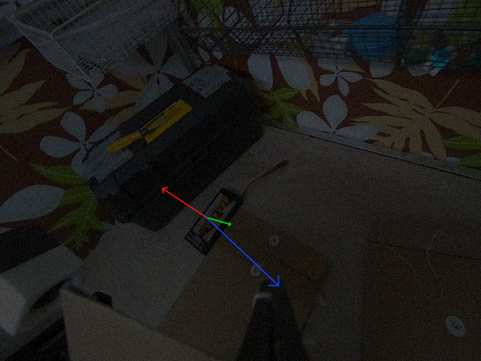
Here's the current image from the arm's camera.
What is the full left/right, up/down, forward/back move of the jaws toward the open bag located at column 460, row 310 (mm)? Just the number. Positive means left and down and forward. -282, 226, 136
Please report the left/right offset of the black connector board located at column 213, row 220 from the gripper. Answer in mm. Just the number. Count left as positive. 135
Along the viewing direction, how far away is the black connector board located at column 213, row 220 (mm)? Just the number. 496
